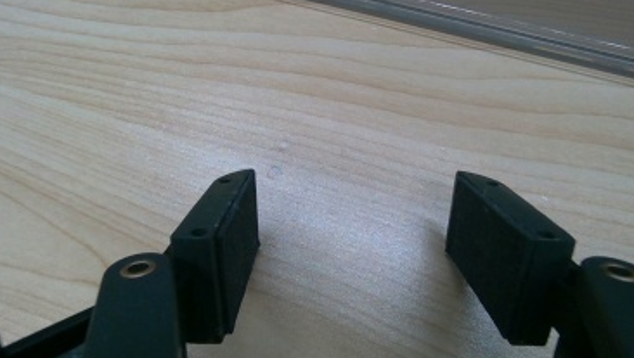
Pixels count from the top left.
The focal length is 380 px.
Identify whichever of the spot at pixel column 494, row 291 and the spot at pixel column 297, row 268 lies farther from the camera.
the spot at pixel column 297, row 268

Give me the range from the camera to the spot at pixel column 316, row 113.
136 mm

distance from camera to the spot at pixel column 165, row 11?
163 mm

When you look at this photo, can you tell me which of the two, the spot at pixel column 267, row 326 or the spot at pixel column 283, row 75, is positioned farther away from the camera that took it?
the spot at pixel column 283, row 75

